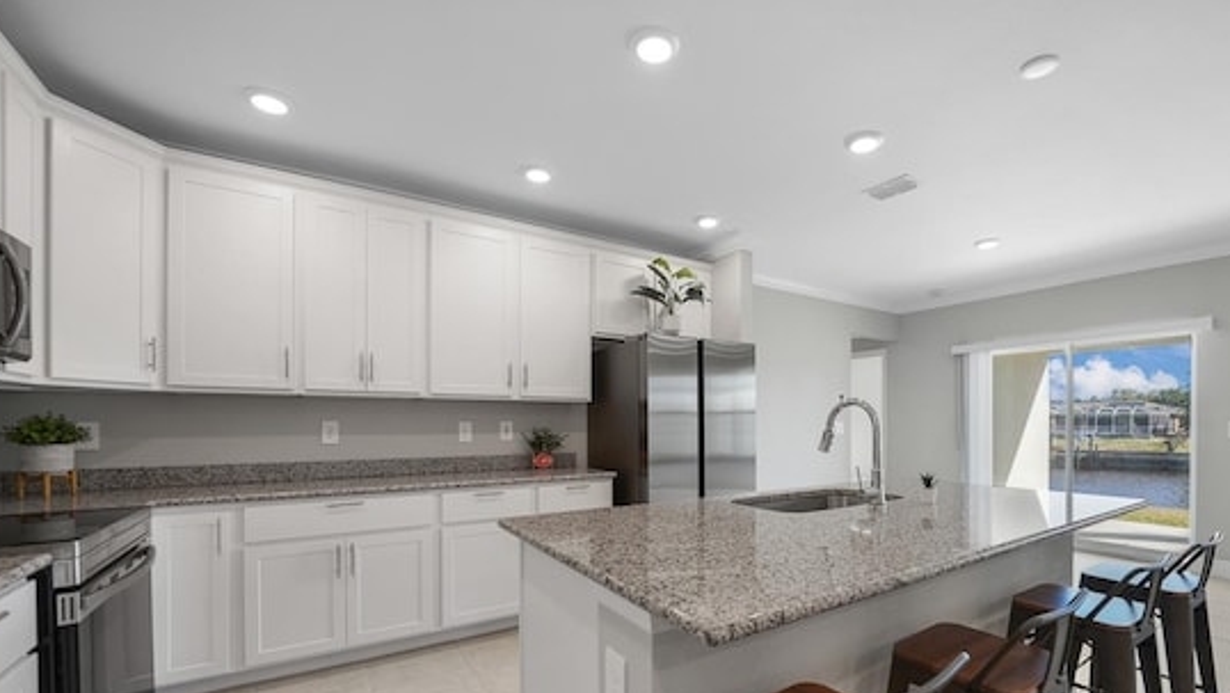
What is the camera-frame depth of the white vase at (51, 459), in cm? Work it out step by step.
Edge pixels: (19, 459), (75, 459)
Physical span across the view: about 23.4 cm
Span in the image = 75 - 19 = 56 px
Focal length: about 550 px
Distance = focal length * physical span / span in the image = 550 * 23.4 / 56 = 229.8 cm
